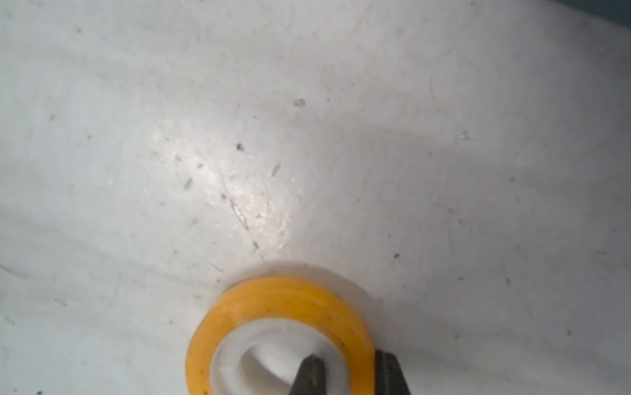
Question: What's the depth to the spot at pixel (5, 367) in metres? Use a full sentence.
Answer: The spot at pixel (5, 367) lies at roughly 0.123m from the camera.

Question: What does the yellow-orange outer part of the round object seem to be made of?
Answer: It seems to be made of smooth plastic.

Question: More than 0.03m between the camera and the spot at pixel (505, 13)? Return a boolean.
Answer: true

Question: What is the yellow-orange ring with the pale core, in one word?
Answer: tape

Question: Depth-wise, which is further back, the spot at pixel (36, 222) or the spot at pixel (552, 51)? Use a full sentence.
Answer: In this photo, of the spot at pixel (36, 222) and the spot at pixel (552, 51), the more distant one is the spot at pixel (36, 222).

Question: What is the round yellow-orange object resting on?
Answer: a pale, scuffed surface

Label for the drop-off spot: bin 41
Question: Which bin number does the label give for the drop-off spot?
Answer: bin 41

Question: The gripped roll near (282, 294) — depth in metres? Use a full sentence.
Answer: Relative to the camera, the gripped roll near (282, 294) sits at a depth of 0.090m.

